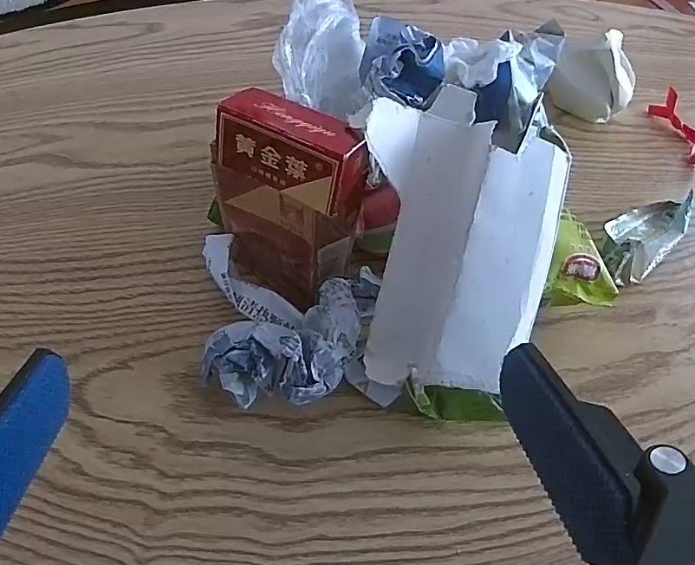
Question: Locate a red cigarette box with one point. Answer absent if you can't see it.
Answer: (287,195)

Question: I'd like the distance from the camera to pixel (60,470). Use centimeters. Number only.
Answer: 19.3

Question: Check whether the camera can see a wooden table. Answer yes or no.
Answer: Yes

Question: Pixel (552,492) and pixel (87,409): which is further from the camera?
Answer: pixel (87,409)

